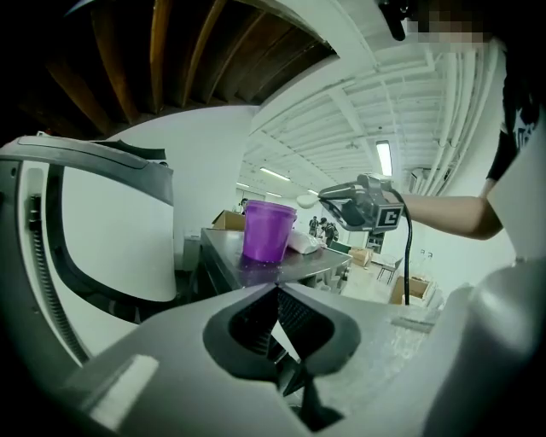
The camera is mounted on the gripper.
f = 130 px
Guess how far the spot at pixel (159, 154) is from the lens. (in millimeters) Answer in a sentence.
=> The spot at pixel (159, 154) has a depth from the camera of 328 mm.
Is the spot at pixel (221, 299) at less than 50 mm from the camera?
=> no
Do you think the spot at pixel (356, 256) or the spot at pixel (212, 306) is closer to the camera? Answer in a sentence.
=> The spot at pixel (356, 256) and the spot at pixel (212, 306) differ in depth, and the closer of them is the spot at pixel (212, 306).
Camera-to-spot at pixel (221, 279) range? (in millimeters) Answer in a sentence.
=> From the lens, the spot at pixel (221, 279) is about 295 mm away.
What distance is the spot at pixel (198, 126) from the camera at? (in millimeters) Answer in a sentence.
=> The range from the camera to the spot at pixel (198, 126) is 1137 mm.
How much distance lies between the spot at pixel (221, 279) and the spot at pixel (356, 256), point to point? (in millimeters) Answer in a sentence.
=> The real-world distance between the spot at pixel (221, 279) and the spot at pixel (356, 256) is approximately 4951 mm.
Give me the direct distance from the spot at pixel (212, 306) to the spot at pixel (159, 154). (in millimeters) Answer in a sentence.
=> Measured point to point, the spot at pixel (212, 306) and the spot at pixel (159, 154) are 517 mm apart.
